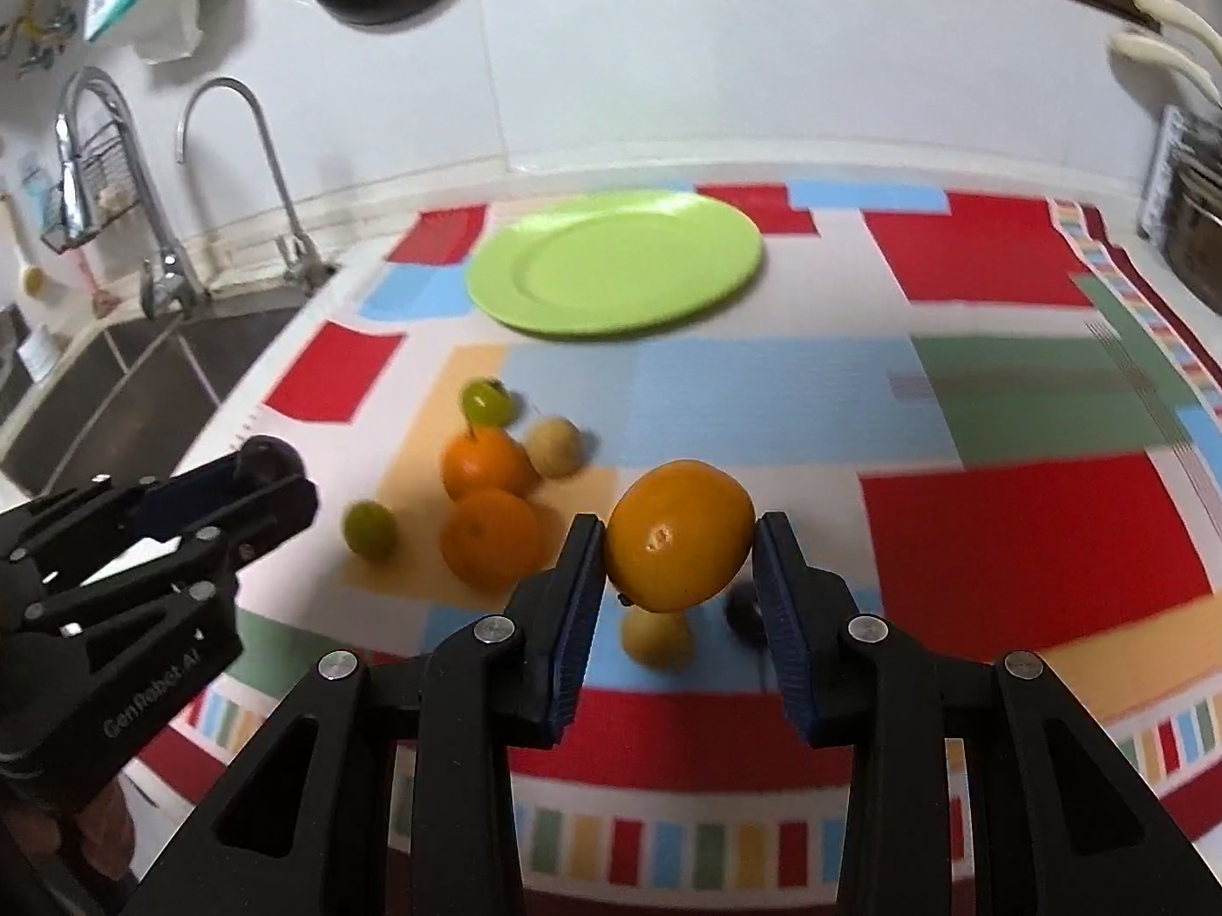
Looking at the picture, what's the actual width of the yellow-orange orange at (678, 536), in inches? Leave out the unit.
1.2

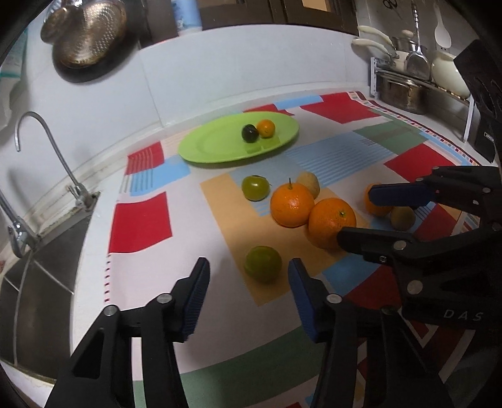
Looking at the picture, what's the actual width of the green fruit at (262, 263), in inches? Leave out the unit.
1.1

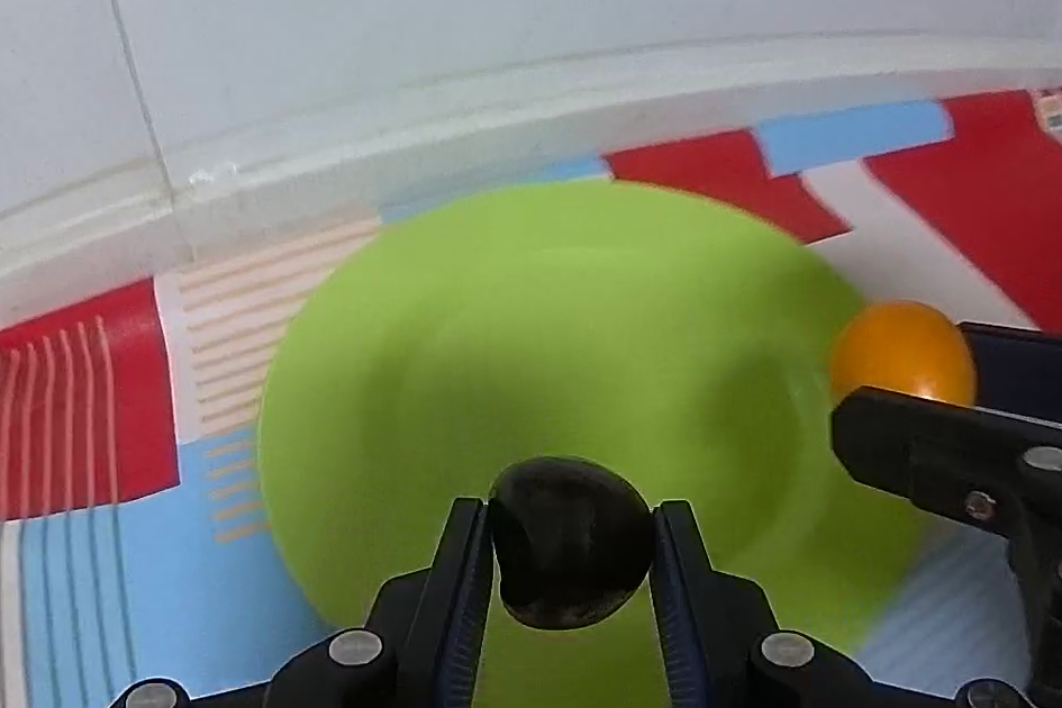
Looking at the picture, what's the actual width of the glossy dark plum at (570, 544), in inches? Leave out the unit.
1.0

